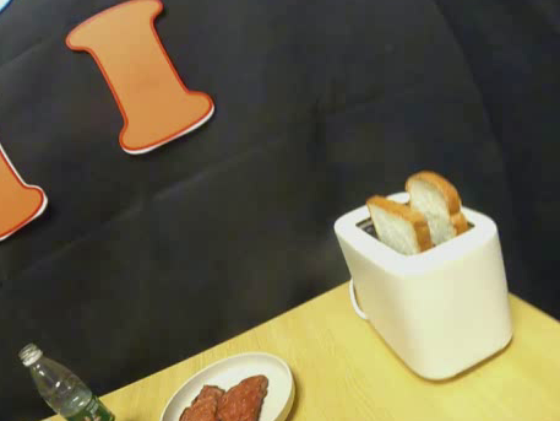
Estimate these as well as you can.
Input: Guess how far the toaster at (428, 289) is from the lens.
(A) 31.4cm
(B) 14.4cm
(C) 6.6cm
Output: A
Input: What is the distance between the camera and the bottle at (64, 393)?
(A) 39.0cm
(B) 23.7cm
Output: A
Input: How much distance separates the camera from point (49, 195)?
(A) 56.7cm
(B) 190.6cm
(C) 127.2cm
(D) 84.9cm
Output: A
Input: Checking: how far is point (60, 122) from point (251, 420)?
(A) 10.9cm
(B) 18.9cm
(C) 56.8cm
(D) 32.8cm
Output: C
Input: I'm wondering how far the bottle at (64, 393) is from the toaster at (428, 289).
(A) 44.6cm
(B) 23.3cm
Output: A
Input: I need the actual distance from point (215, 31) to point (6, 286), not the on-screen one.
(A) 41.6cm
(B) 88.6cm
(C) 60.7cm
(D) 129.4cm
Output: C
